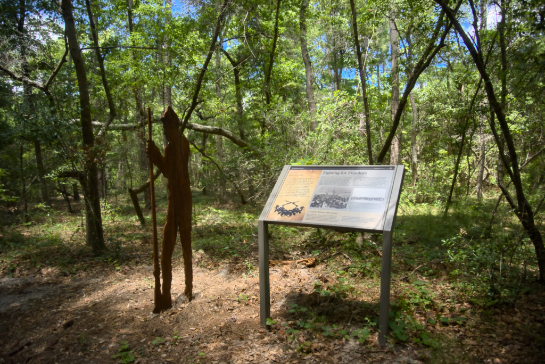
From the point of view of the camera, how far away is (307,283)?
457cm

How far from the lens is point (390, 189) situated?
292cm

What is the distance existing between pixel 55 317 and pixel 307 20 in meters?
11.6

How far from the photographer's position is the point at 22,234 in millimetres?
8539

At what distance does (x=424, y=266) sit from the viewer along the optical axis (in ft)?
15.7

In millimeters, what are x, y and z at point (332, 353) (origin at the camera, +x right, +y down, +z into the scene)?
(579, 1654, 2896)

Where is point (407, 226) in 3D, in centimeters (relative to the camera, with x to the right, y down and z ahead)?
(319, 105, 709)

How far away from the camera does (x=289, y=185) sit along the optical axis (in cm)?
352

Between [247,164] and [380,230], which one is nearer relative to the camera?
[380,230]

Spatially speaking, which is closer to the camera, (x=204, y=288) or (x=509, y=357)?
(x=509, y=357)

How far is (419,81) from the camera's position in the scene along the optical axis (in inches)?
753

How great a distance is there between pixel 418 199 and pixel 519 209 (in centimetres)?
743

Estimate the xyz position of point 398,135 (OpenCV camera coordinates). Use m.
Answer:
(5.13, -1.88, 12.22)

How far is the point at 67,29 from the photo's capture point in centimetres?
647

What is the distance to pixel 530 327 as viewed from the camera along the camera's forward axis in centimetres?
299

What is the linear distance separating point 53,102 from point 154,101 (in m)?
5.93

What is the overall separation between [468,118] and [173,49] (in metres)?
7.70

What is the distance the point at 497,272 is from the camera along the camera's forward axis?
3967mm

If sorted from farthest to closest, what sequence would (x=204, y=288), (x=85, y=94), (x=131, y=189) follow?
(x=131, y=189)
(x=85, y=94)
(x=204, y=288)

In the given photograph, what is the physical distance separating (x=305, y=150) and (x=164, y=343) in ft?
16.9

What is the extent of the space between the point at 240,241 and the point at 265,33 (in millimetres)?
5826

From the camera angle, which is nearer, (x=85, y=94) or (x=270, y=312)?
(x=270, y=312)

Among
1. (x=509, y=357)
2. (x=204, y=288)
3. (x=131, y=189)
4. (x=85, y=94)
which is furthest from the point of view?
(x=131, y=189)
